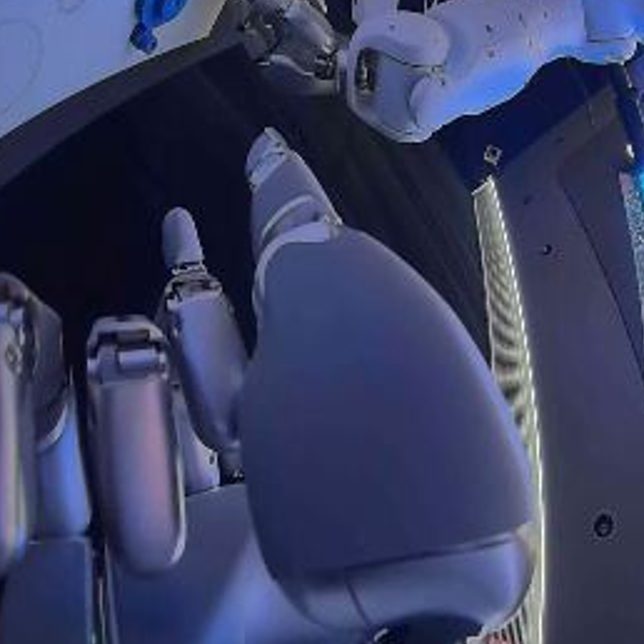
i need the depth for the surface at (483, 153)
2.664m
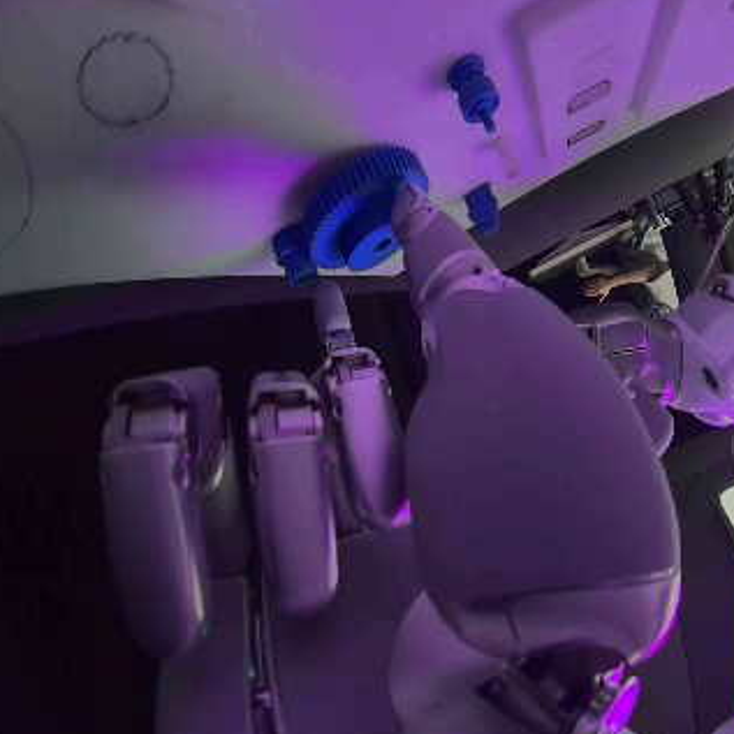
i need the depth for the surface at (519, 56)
0.077m
